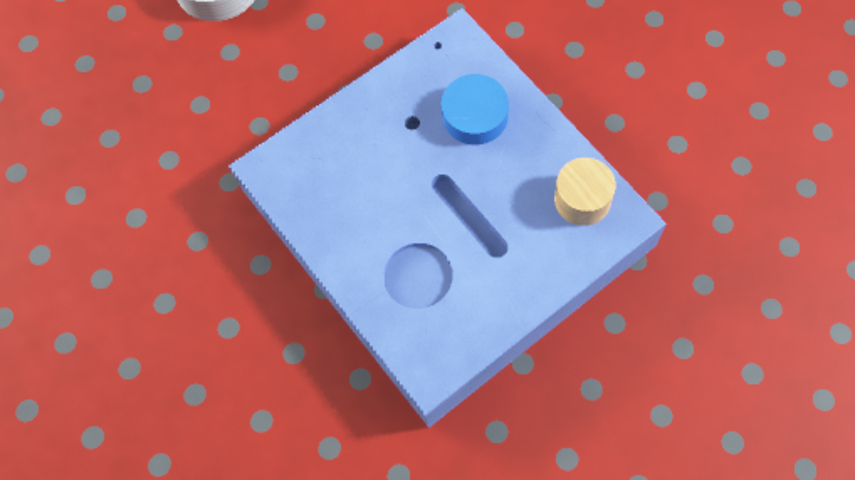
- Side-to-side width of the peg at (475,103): 3 cm
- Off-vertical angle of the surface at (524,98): 90 degrees
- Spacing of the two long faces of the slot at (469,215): 1 cm
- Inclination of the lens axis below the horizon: 69 degrees
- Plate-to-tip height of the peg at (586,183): 2 cm
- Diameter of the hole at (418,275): 3 cm
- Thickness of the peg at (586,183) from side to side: 3 cm
